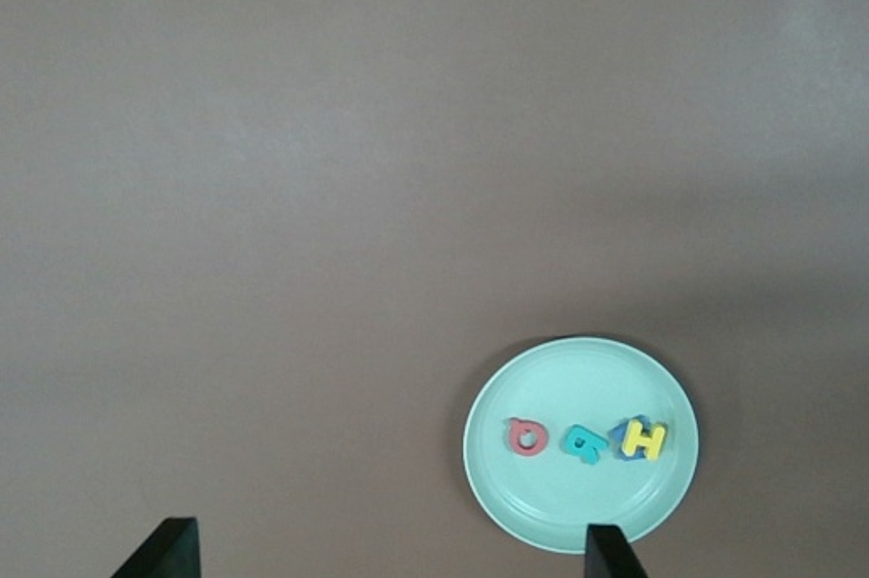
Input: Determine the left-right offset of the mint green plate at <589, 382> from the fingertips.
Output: Approximately 144mm right.
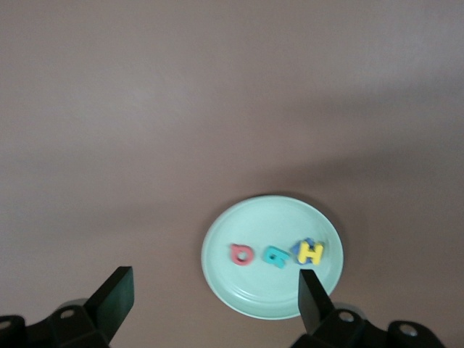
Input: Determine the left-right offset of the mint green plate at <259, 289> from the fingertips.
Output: Approximately 50mm right.
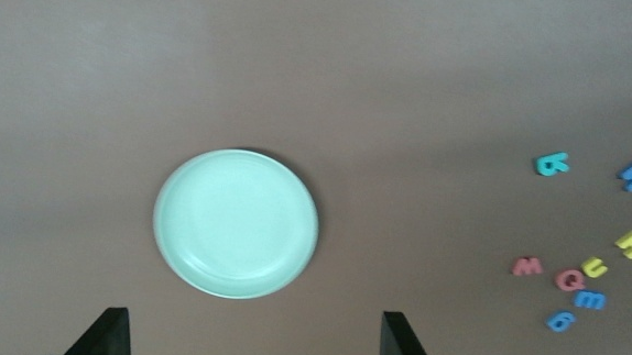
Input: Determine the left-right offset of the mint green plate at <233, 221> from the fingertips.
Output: Approximately 54mm left.
